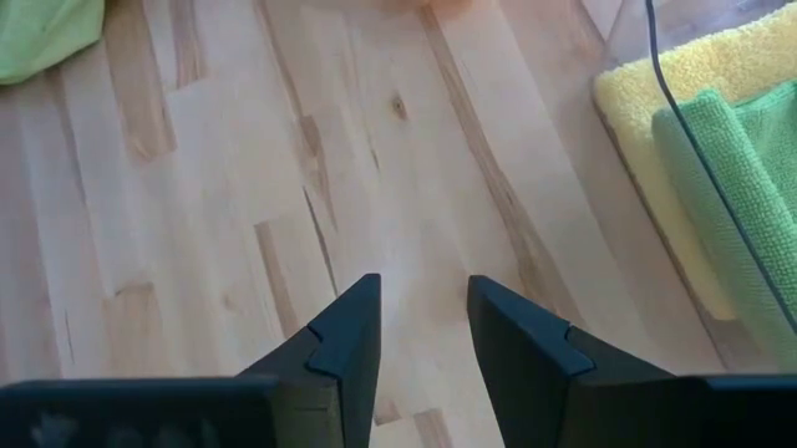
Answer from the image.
Prompt: Where should a robot be, right or left of the lime green microfiber cloth at (47,26), to push it away from the side edge of the picture it's nearest?
A) left
B) right
Response: A) left

Prompt: Pushing the lime green microfiber cloth at (47,26) from its left side in the image, would it travel toward the edge or the middle of the photo?
A) the middle
B) the edge
Response: A) the middle

